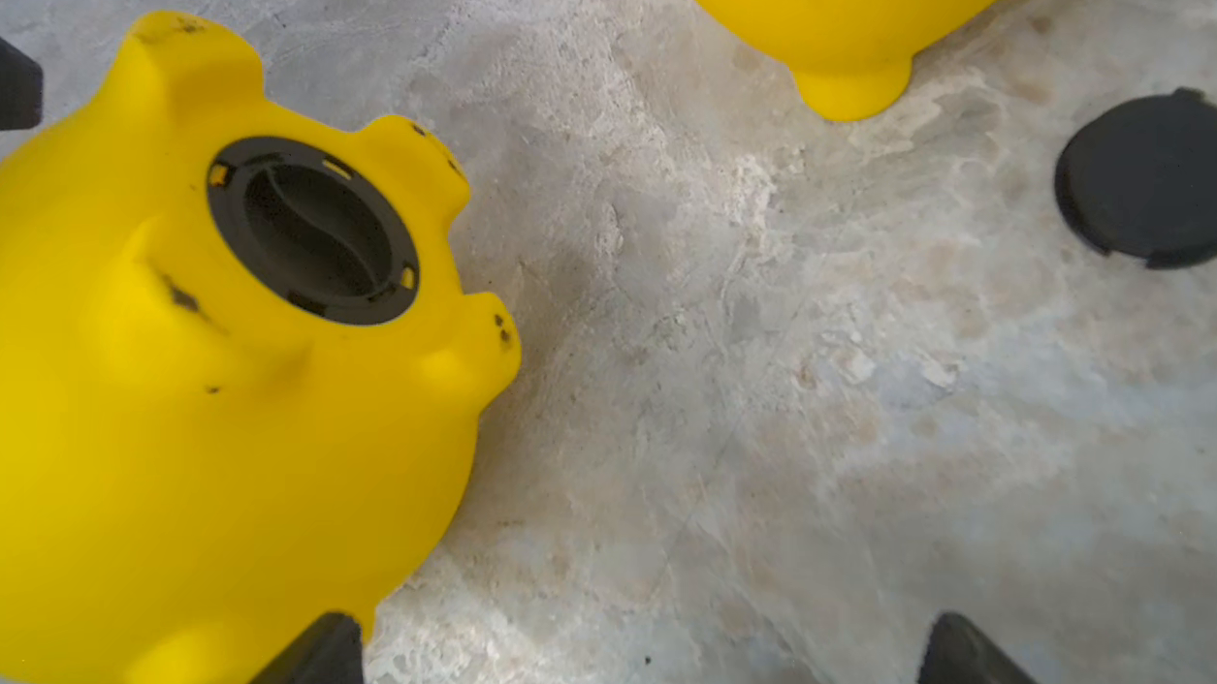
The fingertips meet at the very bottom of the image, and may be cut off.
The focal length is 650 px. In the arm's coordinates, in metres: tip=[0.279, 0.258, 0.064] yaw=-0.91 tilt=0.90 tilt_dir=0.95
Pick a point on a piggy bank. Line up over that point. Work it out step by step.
Piggy bank: at (200, 366)
Going straight down, the gripper lands at: (735, 623)
Gap right in the picture ~ -0.059 m
Gap up in the picture ~ 0.036 m
Picture right, in the arm's axes = (cos(yaw), sin(yaw)) = (cos(-0.91), sin(-0.91)) = (0.614, -0.790)
Picture up, in the arm's axes = (-sin(yaw), cos(yaw)) = (0.790, 0.614)
Move = gap right * picture right + gap up * picture up = -0.059 * (0.614, -0.790) + 0.036 * (0.790, 0.614) = (-0.008, 0.069) m
New position = tip + move = (0.279, 0.258) + (-0.008, 0.069) = (0.271, 0.327) m
Distance to move = sqrt((-0.008)**2 + 0.069**2) = 0.069 m
Lined up already (within 0.02 m)? 0.069 >= 0.02, so no
